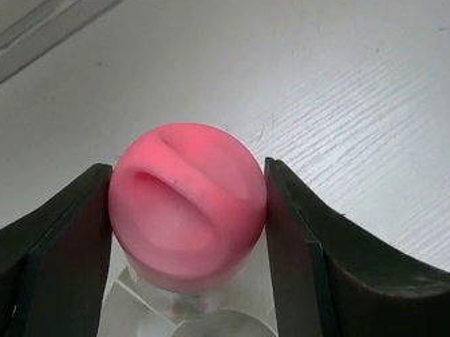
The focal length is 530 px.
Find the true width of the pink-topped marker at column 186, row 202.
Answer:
4.0cm
